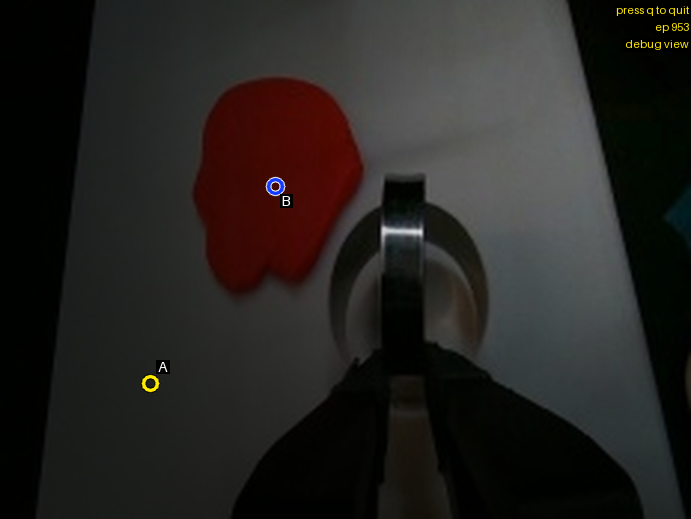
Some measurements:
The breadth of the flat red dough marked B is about 3.3 inches.
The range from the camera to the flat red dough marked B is 8.7 inches.
